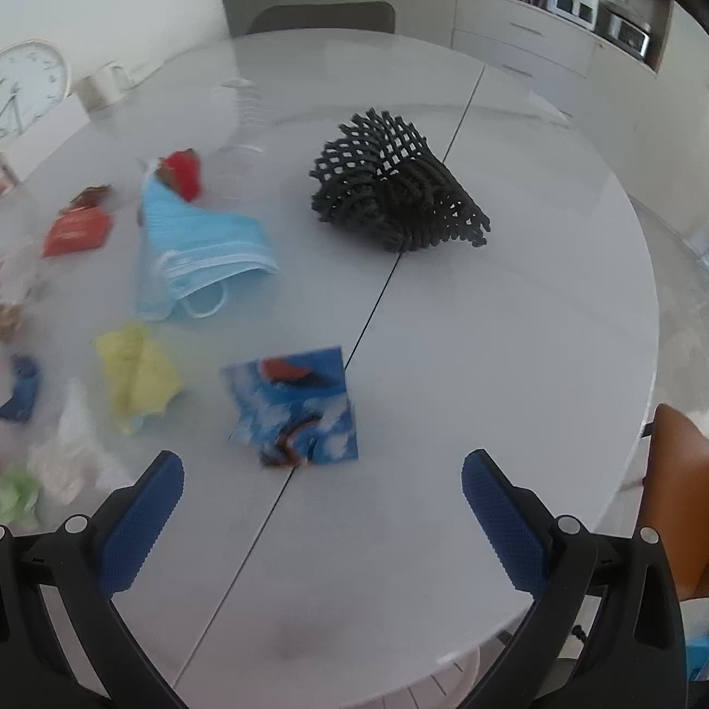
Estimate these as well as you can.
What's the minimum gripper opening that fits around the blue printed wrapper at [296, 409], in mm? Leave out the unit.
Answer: 48
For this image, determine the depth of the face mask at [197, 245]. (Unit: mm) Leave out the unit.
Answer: 164
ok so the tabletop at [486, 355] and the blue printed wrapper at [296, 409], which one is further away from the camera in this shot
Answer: tabletop
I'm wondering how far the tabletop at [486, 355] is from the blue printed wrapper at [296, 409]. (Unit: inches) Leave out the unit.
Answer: 4.6
